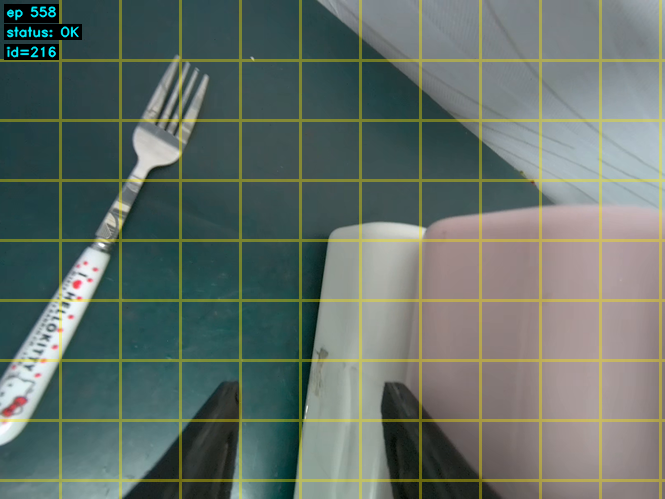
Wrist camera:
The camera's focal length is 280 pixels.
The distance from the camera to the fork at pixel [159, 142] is 14.7 cm.
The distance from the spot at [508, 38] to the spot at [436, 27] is 5.0 cm.
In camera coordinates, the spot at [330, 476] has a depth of 14.5 cm.
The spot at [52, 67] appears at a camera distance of 12.5 cm.
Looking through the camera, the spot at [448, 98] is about 26.2 cm away.
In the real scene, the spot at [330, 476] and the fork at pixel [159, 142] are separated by 18.9 cm, point to point.
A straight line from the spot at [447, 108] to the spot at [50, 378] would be 33.7 cm long.
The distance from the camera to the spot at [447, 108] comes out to 27.2 cm.
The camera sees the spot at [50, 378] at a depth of 12.1 cm.
